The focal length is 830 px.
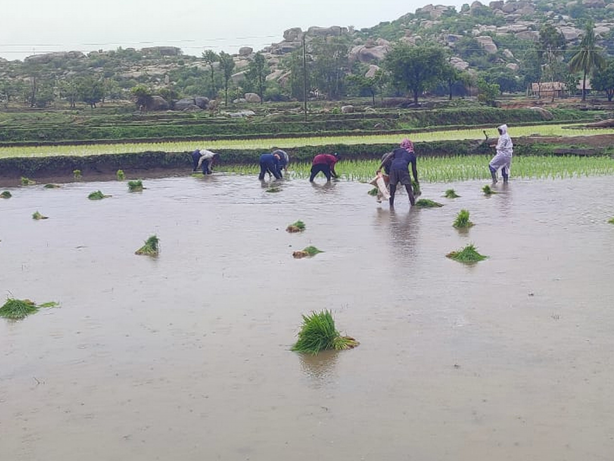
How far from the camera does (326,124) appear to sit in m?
44.6

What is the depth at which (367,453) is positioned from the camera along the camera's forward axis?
18.0 feet

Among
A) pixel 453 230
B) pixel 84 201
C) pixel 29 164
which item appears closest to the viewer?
pixel 453 230

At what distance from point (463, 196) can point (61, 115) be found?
4622 cm

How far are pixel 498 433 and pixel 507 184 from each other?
52.1 ft

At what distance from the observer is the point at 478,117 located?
51.8m

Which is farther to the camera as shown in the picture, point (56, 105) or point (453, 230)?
point (56, 105)

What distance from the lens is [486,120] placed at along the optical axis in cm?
5219

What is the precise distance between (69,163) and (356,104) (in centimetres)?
4731

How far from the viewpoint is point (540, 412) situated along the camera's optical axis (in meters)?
5.96

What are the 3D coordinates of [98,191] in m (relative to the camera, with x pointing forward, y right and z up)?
(22.14, -5.42, 1.01)

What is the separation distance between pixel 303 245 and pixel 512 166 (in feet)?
41.7

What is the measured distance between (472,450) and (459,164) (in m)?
21.5

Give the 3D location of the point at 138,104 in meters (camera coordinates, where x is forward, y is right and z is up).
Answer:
(64.12, -12.67, 9.52)

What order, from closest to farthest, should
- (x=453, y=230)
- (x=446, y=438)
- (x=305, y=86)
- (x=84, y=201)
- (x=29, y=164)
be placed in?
(x=446, y=438) → (x=453, y=230) → (x=84, y=201) → (x=29, y=164) → (x=305, y=86)

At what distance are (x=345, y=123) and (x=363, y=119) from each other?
1964mm

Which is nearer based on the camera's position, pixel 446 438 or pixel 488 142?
pixel 446 438

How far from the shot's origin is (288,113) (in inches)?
2239

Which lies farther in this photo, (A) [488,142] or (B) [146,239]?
(A) [488,142]

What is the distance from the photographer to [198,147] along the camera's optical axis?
34.7 meters

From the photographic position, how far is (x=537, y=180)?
21427 mm

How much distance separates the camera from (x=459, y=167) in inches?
985

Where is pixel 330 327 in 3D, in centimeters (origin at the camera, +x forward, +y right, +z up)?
(773, 22, -89)
